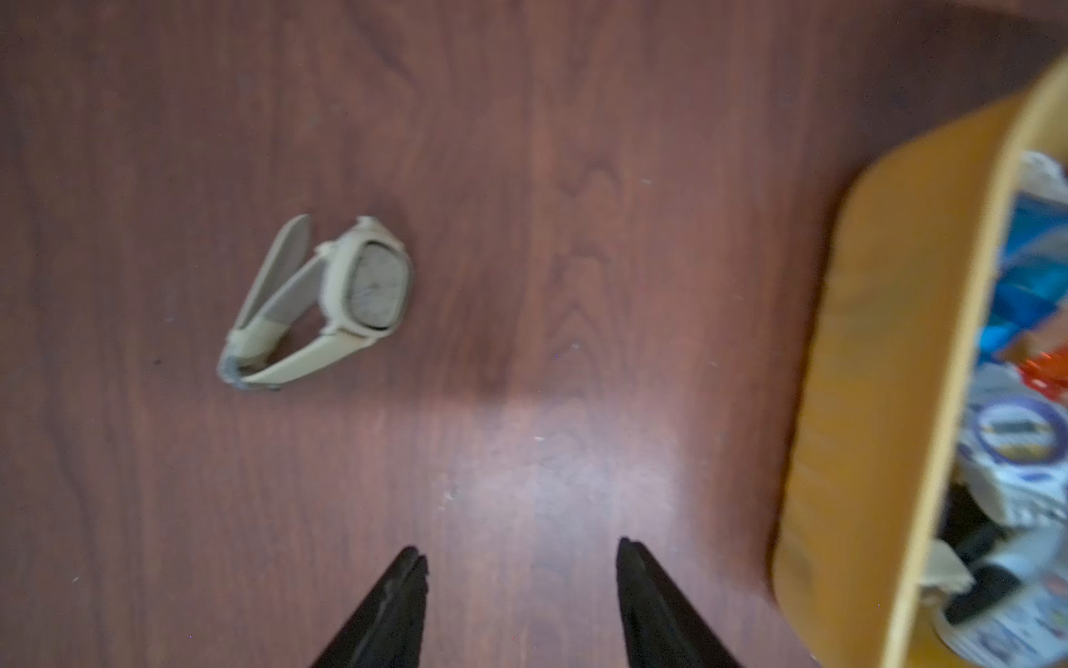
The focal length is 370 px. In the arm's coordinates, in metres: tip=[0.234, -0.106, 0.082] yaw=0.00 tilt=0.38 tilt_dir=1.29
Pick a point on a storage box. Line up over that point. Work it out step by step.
Storage box: at (866, 376)
Going straight down, the gripper lands at: (510, 442)
Offset right in the picture: about 0.128 m
Offset up in the picture: about 0.033 m
Picture right, in the arm's axes = (cos(yaw), sin(yaw)) = (cos(0.00), sin(0.00)) = (1.000, 0.000)
Picture up, in the arm's axes = (-sin(yaw), cos(yaw)) = (0.000, 1.000)
Move = offset right * picture right + offset up * picture up = 0.128 * (1.000, 0.000) + 0.033 * (0.000, 1.000) = (0.128, 0.033) m
Goal = tip + move = (0.234, -0.106) + (0.128, 0.033) = (0.362, -0.073) m
Length of the move = sqrt(0.128^2 + 0.033^2) = 0.132 m
Already lined up (within 0.02 m)? 0.132 >= 0.02, so no
